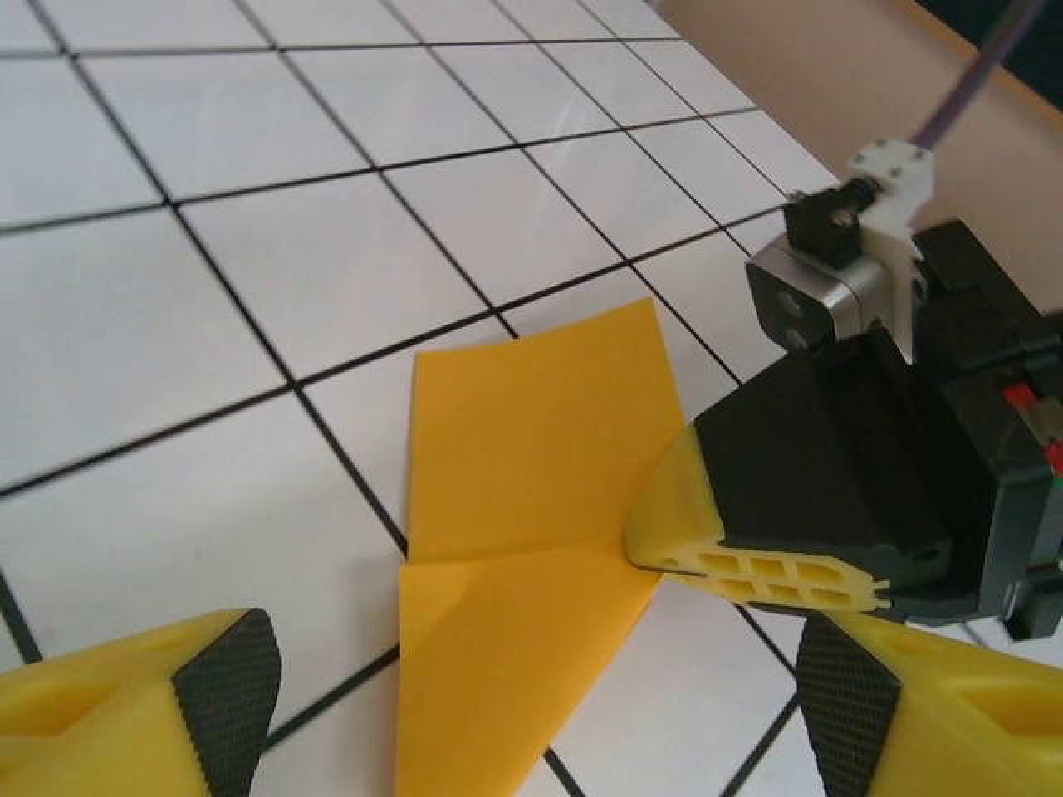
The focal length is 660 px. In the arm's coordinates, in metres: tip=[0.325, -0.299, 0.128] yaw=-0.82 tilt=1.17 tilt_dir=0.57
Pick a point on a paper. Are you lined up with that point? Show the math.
Paper: at (543, 430)
Spot straight below the gripper: (367, 775)
Offset right in the image ≈ 0.047 m
Offset up in the image ≈ 0.119 m
Image right, in the arm's axes = (cos(yaw), sin(yaw)) = (cos(-0.82), sin(-0.82)) = (0.682, -0.731)
Image up, in the arm's axes = (-sin(yaw), cos(yaw)) = (0.731, 0.682)
Move = offset right × image right + offset up × image up = 0.047 × (0.682, -0.731) + 0.119 × (0.731, 0.682) = (0.119, 0.047) m
New position = tip + move = (0.325, -0.299) + (0.119, 0.047) = (0.444, -0.252) m
Distance to move = √(0.119² + 0.047²) = 0.128 m
Lined up (within 0.02 m)? 0.128 ≥ 0.02, so no
